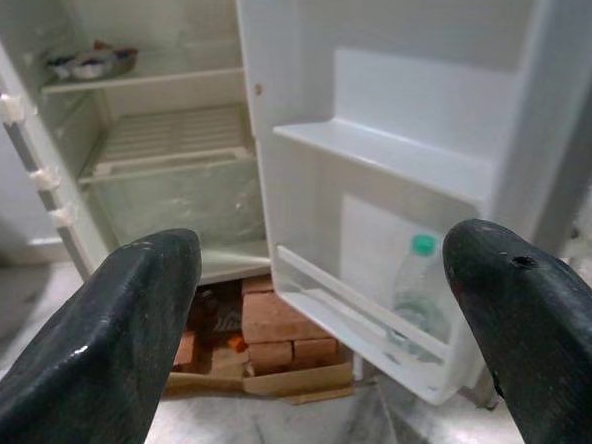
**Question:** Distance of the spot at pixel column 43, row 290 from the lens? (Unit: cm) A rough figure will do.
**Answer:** That's 123 cm.

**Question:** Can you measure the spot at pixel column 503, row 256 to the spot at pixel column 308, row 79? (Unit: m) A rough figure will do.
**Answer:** Close to 0.53 m.

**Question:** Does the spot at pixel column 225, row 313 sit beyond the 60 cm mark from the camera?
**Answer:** Yes

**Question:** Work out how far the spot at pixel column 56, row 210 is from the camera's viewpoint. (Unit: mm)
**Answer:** Depth: 741 mm.

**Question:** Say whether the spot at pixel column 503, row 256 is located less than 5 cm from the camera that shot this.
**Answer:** No

